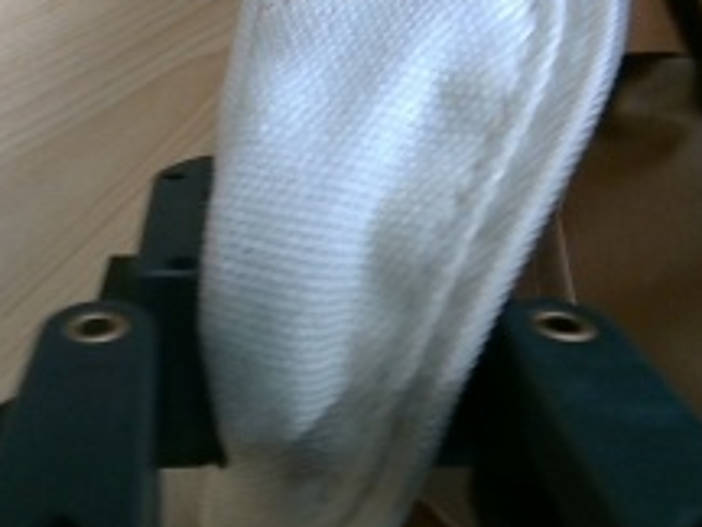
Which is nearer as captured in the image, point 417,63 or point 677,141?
point 417,63

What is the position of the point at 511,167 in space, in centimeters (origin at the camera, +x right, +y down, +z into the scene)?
(1.7, -1.0, 7.8)

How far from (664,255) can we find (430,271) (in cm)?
7.7

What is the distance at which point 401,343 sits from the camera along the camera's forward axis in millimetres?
81

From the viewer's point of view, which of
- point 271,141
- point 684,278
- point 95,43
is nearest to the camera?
point 271,141

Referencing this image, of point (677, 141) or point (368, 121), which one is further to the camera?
point (677, 141)

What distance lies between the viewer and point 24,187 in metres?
0.148

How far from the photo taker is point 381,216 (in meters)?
0.078

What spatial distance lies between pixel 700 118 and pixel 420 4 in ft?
0.313

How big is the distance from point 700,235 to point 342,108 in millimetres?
90

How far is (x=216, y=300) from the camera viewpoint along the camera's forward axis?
0.258 ft

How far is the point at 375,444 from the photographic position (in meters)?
0.084

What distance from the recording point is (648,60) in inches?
6.47

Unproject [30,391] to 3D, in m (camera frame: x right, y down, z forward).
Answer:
(-0.030, 0.012, 0.062)

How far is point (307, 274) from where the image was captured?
7.6 centimetres

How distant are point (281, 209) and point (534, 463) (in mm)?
35

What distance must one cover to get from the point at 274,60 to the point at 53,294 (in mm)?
91

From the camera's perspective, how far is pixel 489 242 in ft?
0.256

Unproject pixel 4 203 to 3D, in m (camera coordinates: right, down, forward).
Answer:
(-0.075, -0.013, 0.144)

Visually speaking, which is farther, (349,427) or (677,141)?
(677,141)

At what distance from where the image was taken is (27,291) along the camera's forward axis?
140mm

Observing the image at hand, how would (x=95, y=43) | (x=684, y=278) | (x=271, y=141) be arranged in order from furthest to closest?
1. (x=95, y=43)
2. (x=684, y=278)
3. (x=271, y=141)

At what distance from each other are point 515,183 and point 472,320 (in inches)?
0.60
